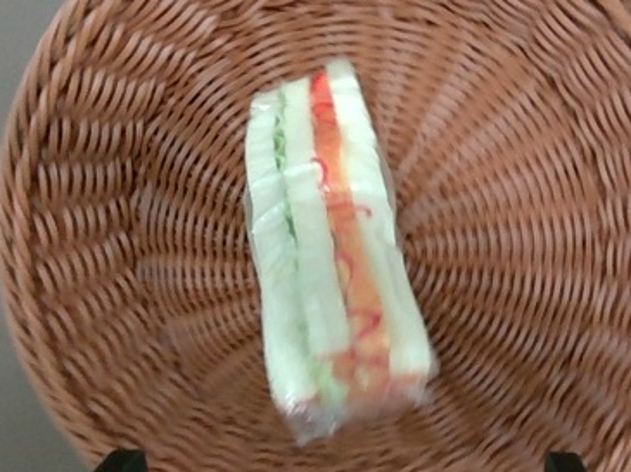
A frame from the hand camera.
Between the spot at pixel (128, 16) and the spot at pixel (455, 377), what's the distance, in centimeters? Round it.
21 centimetres.
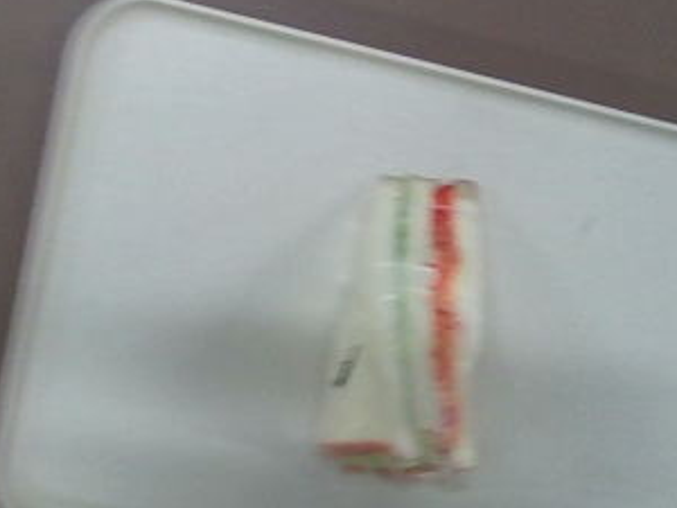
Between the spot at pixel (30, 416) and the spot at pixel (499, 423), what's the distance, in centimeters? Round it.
23 centimetres.
